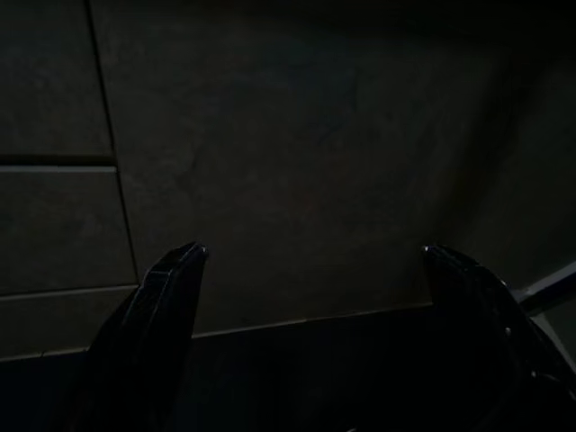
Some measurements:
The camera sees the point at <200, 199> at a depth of 15.7 in.
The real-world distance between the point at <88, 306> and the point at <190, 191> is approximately 11.5 in.
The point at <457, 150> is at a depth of 17.2 in.
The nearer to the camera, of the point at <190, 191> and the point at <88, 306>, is the point at <190, 191>.
